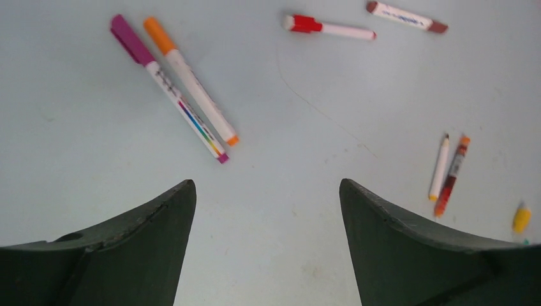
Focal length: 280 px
From the camera's perspective, should a hand pushing the orange cap at [154, 30] sideways toward the gripper start on its left or right side?
[A] left [B] right
Answer: [A]
Is a leftward sweep from the image centre the one that risks meeting the orange cap at [154, 30]?
[A] no [B] yes
Answer: [B]
